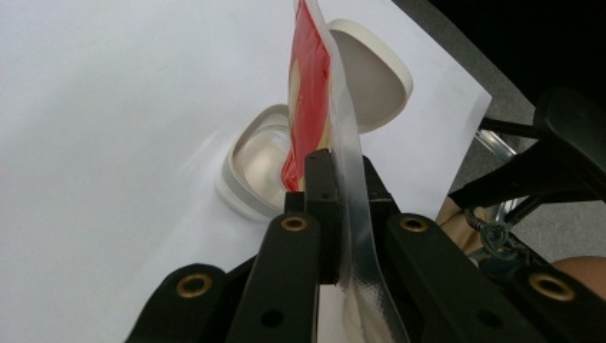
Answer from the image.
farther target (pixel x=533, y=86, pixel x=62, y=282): pixel x=533, y=86
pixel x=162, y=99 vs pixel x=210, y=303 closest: pixel x=210, y=303
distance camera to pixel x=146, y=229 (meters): 0.274
